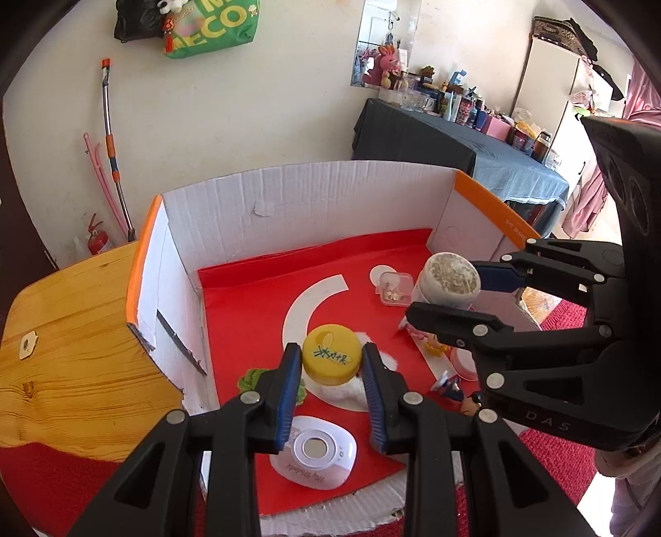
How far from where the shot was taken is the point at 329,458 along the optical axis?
0.122m

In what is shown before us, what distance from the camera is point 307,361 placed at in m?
0.113

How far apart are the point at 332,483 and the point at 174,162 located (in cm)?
121.0

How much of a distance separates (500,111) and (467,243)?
67.95 inches

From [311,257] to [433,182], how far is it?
146 millimetres

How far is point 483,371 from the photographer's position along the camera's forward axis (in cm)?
8.5

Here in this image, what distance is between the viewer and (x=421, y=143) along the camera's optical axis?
76.3 centimetres

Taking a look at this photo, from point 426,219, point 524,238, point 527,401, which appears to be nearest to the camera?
point 527,401

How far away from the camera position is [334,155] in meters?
1.174

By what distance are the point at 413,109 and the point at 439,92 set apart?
0.617ft

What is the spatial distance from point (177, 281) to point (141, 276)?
7.2 cm

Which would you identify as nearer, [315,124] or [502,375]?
[502,375]

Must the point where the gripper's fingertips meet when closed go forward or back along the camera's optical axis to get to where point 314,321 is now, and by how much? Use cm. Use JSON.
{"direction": "forward", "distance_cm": 8.7}

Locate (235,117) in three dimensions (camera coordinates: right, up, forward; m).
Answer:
(-0.402, 0.712, 0.833)

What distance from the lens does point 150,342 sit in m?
0.089

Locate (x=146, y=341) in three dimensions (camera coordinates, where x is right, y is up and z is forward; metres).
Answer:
(-0.079, -0.024, 0.086)

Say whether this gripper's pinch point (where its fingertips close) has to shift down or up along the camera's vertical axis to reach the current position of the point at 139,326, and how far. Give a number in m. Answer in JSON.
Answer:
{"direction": "up", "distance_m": 0.018}

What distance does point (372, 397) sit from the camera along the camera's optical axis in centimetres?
9.2

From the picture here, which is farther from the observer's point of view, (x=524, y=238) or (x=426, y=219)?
(x=426, y=219)

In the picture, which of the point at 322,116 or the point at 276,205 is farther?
the point at 322,116

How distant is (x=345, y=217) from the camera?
230 mm

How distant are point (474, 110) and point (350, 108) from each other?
0.646 metres

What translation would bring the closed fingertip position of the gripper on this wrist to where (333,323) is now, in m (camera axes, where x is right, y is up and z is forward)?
(0.002, 0.003, 0.089)

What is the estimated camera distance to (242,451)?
55 mm

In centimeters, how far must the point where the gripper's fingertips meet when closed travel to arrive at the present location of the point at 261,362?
8.3

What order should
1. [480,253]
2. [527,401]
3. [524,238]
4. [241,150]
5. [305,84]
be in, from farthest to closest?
[241,150] → [305,84] → [480,253] → [524,238] → [527,401]

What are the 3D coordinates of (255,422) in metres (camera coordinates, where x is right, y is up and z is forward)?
(-0.025, -0.045, 0.072)
